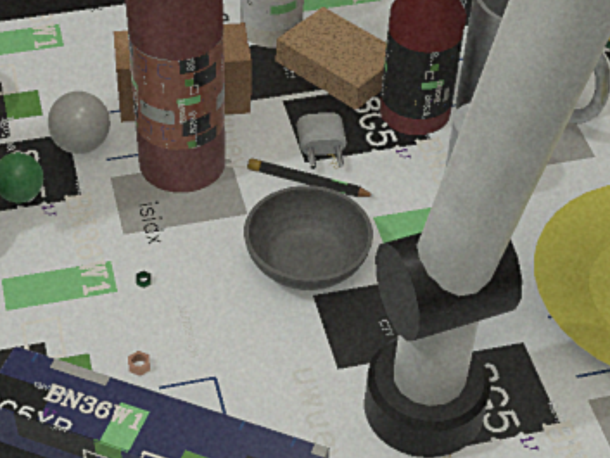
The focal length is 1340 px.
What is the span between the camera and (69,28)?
1021mm

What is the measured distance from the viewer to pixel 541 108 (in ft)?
1.779

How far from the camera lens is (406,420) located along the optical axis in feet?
2.446

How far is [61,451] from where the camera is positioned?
0.746m

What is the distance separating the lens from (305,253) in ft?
2.846

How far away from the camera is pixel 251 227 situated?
2.804 feet

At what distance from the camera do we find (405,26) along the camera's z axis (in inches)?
35.11
